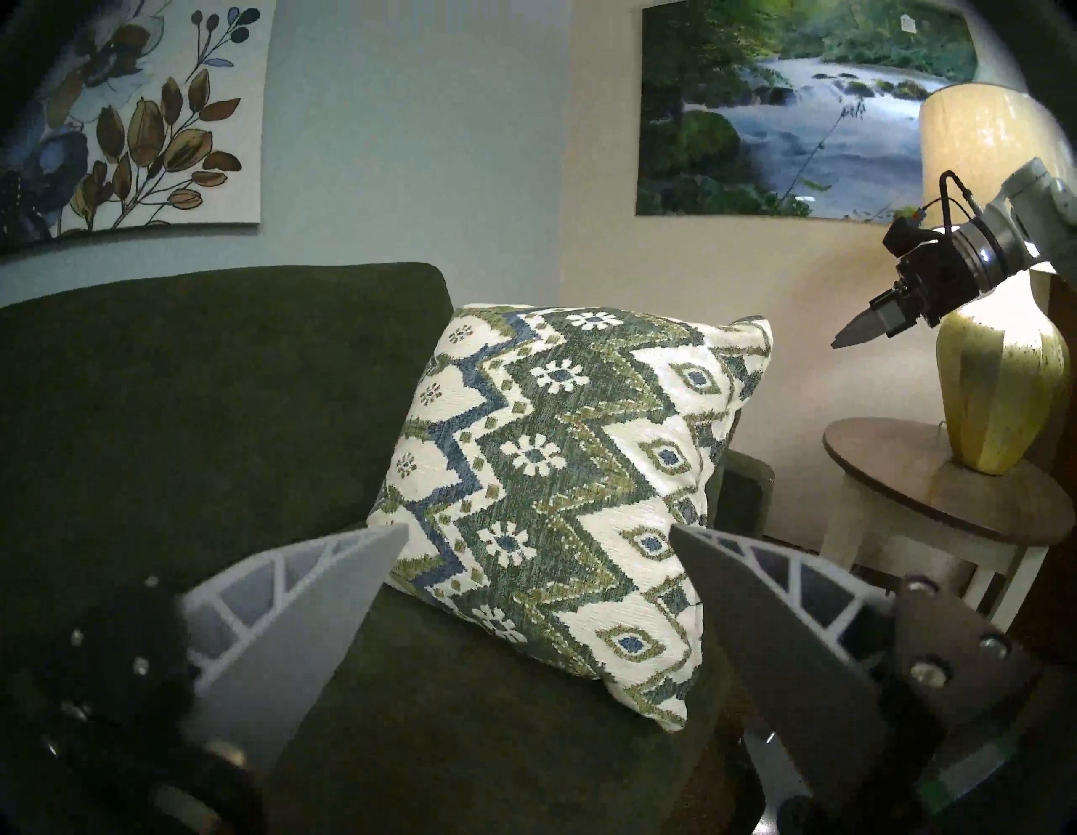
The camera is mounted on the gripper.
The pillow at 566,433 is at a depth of 381mm.
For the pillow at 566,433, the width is 332mm.
